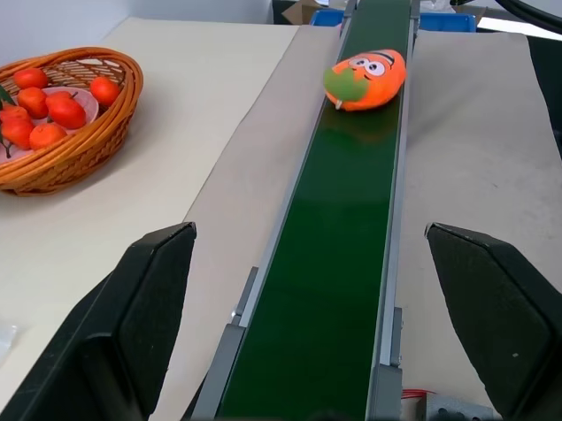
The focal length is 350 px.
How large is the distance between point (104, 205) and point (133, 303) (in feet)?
1.16

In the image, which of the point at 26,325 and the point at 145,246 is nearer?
the point at 145,246

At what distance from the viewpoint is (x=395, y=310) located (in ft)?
0.70

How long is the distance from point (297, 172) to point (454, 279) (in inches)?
8.53

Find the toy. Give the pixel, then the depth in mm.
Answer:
(365, 79), 318 mm

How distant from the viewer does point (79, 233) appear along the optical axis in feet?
1.15

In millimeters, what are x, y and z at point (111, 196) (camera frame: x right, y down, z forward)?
(-186, -15, 382)

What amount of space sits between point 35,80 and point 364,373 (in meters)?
0.53

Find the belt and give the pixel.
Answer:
(347, 238)

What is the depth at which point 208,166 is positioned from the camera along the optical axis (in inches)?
15.89

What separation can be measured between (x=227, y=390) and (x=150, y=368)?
0.14 meters

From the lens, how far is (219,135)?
0.44m

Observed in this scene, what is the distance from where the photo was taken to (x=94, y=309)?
6.1cm

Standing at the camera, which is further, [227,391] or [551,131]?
[551,131]

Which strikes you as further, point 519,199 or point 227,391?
point 519,199

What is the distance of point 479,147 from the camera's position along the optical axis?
38.8cm

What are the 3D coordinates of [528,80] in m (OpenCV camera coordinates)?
(0.331, -0.175, 0.464)

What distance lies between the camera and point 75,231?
354 mm

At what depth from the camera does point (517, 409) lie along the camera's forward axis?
2.60 inches
